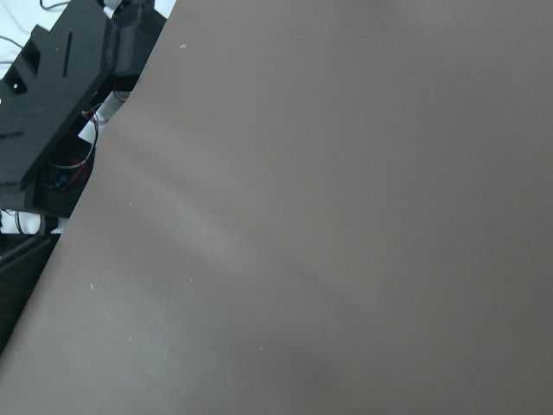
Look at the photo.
Taking depth into account, what's the distance between the point at (386,283) and the point at (155,220)?
=> 23.1 centimetres
Estimate how far from the lens the point at (436,383) is.
=> 27.7 centimetres
Is the point at (271,199) at less than 50 centimetres from the camera? Reply YES or NO.
=> YES
